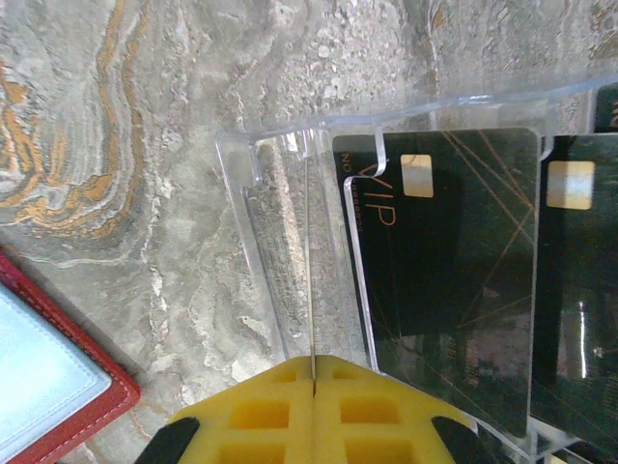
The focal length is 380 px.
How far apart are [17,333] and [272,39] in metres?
0.119

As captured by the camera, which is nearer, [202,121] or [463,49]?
[202,121]

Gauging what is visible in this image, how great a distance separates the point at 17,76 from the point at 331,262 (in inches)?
4.49

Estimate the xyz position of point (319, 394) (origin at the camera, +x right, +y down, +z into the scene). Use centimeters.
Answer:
(0.2, 3.1, 7.1)

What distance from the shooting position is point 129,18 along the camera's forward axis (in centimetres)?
10.5

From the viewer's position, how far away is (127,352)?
13.3 cm

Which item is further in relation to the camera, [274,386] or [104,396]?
[104,396]

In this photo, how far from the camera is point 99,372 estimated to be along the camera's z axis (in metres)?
0.125

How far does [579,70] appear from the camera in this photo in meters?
0.166

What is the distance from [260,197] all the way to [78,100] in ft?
0.200

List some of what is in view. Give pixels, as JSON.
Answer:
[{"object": "clear plastic stand", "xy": [281, 243]}, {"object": "flat black credit cards", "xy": [444, 272]}]

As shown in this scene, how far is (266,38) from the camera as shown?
0.119 metres

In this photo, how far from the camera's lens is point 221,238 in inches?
5.23

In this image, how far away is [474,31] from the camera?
0.468 ft

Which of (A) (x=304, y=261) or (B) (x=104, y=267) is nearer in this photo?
(B) (x=104, y=267)

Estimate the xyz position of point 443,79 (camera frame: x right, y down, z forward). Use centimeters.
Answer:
(5.1, -5.9, 14.4)

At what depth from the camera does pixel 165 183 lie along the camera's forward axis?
121 mm

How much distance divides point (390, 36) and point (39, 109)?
113mm
